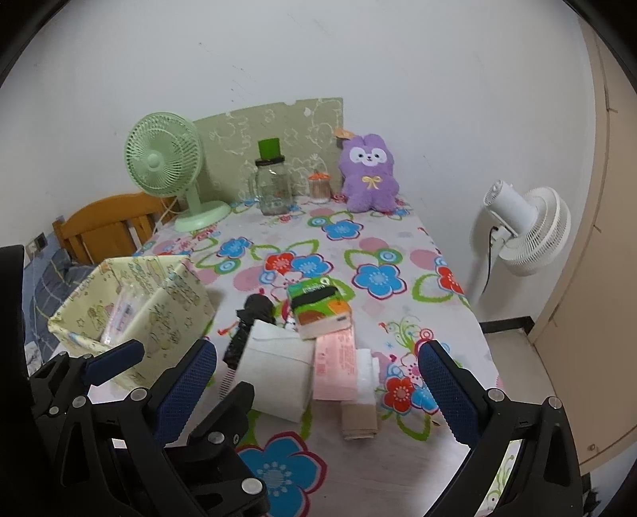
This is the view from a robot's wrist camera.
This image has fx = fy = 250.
### Starting at the middle of the photo, does the path to the yellow fabric basket at x=174, y=306 head away from or towards the right border?
away from

### After mirroring the image left-to-right, is the yellow fabric basket at x=174, y=306 on the right or left side?
right

